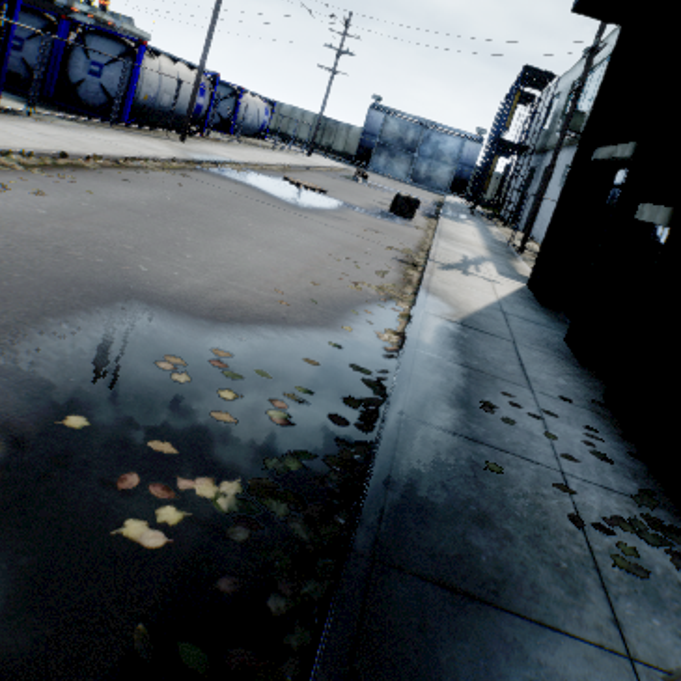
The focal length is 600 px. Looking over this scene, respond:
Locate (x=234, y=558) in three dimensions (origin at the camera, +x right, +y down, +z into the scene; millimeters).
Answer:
(-525, 1073, 3284)

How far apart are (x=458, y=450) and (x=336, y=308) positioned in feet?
12.1

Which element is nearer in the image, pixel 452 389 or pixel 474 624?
pixel 474 624

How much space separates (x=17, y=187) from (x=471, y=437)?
304 inches

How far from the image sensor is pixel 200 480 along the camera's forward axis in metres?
3.78

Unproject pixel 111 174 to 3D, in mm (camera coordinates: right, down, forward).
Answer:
(-4716, -3466, 12253)

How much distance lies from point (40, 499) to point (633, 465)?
469cm

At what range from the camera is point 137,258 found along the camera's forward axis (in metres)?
7.47

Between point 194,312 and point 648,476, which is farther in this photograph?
point 194,312

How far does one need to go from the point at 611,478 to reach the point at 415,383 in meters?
1.83

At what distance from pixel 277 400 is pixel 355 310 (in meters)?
3.39

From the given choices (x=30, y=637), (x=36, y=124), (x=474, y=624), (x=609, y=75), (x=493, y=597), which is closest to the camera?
(x=30, y=637)

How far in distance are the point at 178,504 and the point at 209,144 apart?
23227 millimetres

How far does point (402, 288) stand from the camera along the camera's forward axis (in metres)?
10.4

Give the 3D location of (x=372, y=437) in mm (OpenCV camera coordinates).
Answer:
(267, 740, 4934)

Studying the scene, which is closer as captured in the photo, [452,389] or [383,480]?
[383,480]

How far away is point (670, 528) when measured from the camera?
4.51m

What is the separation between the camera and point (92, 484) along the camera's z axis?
11.4ft

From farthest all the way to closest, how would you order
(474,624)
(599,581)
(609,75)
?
(609,75) → (599,581) → (474,624)

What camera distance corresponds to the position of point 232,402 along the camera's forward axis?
479 cm

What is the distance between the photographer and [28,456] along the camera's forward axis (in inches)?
140

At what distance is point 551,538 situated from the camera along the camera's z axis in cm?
394

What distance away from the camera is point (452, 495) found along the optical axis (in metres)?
4.07
